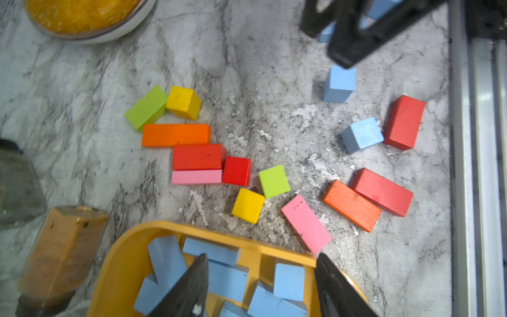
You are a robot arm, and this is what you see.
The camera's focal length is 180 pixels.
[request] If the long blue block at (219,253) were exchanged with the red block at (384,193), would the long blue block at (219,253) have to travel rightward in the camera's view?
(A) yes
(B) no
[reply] (A) yes
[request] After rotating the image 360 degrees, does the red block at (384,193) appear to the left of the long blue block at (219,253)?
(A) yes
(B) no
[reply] (B) no
